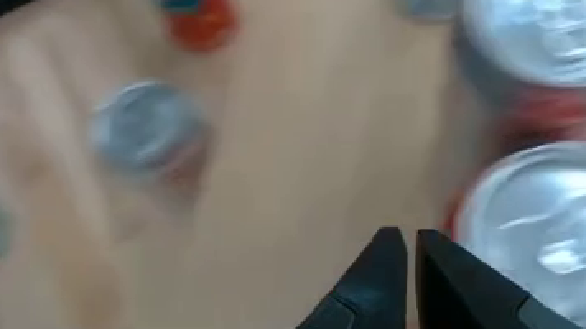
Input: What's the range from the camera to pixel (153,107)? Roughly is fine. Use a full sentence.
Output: The range from the camera to pixel (153,107) is 34 centimetres.
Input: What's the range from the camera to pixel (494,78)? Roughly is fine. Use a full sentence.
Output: The range from the camera to pixel (494,78) is 15 centimetres.
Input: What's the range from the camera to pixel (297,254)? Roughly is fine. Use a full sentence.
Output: The range from the camera to pixel (297,254) is 26 centimetres.
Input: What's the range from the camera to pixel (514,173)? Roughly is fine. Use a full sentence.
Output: The range from the camera to pixel (514,173) is 13 centimetres.
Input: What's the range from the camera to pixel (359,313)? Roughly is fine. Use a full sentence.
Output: The range from the camera to pixel (359,313) is 7 centimetres.
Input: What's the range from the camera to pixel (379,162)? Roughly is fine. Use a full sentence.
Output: The range from the camera to pixel (379,162) is 27 centimetres.
